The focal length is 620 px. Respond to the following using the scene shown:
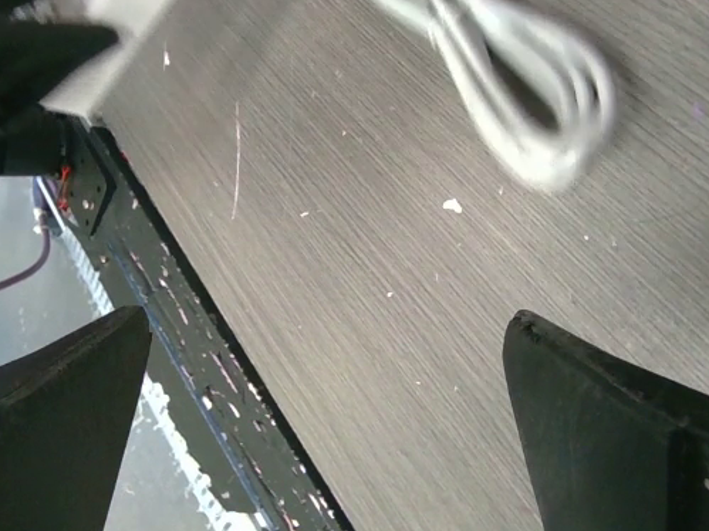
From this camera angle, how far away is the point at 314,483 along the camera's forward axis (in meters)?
0.397

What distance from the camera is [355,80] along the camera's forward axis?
13.33 inches

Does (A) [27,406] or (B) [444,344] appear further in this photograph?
(B) [444,344]

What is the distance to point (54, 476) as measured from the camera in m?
0.100

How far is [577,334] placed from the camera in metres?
0.270

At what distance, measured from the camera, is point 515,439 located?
0.297m

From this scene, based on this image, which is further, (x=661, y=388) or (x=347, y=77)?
(x=347, y=77)

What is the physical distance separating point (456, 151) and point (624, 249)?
91 mm

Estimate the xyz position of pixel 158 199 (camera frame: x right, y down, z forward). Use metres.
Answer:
(-0.159, -0.054, 0.491)

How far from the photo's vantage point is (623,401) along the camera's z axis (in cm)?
9.0

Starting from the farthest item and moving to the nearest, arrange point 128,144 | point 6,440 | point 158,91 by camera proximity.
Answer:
point 128,144
point 158,91
point 6,440

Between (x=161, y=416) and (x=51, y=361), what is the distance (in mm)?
438

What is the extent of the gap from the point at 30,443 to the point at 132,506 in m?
0.534

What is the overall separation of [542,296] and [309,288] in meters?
0.152

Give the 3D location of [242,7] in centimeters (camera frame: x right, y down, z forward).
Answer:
(-7.4, -17.0, 39.7)

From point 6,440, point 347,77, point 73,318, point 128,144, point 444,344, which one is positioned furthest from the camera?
point 73,318

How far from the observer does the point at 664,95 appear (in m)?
0.237

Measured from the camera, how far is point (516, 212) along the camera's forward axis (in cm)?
28.3

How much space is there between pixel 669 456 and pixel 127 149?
51.5cm

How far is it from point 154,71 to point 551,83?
1.085 ft

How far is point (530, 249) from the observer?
281mm

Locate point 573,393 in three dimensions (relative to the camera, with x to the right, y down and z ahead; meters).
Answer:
(0.038, 0.022, 0.108)

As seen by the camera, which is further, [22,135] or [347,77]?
[22,135]
